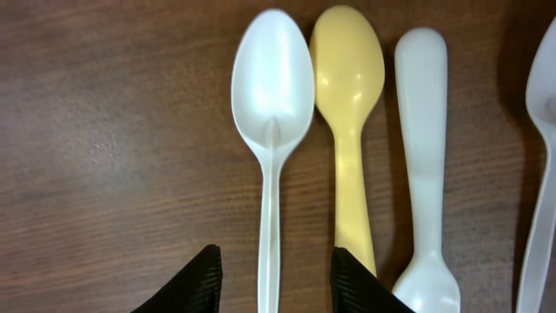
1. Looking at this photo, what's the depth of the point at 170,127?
About 5.5 inches.
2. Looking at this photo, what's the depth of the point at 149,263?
About 5.9 inches.
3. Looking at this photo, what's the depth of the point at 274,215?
About 5.5 inches.
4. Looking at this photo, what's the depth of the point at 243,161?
About 5.5 inches.
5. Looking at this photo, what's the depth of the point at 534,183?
About 5.3 inches.
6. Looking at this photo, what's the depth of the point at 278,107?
About 4.8 inches.
